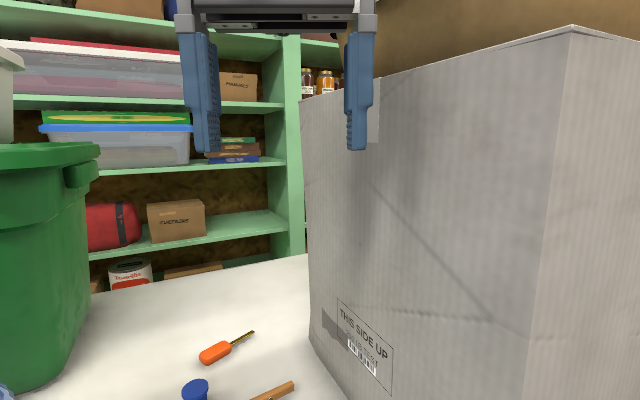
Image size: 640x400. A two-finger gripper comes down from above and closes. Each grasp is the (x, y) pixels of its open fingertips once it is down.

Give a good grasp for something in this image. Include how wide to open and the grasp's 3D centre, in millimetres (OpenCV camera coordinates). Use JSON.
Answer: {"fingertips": [[195, 365], [248, 343]], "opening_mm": 87, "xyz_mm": [-156, 249, 506]}

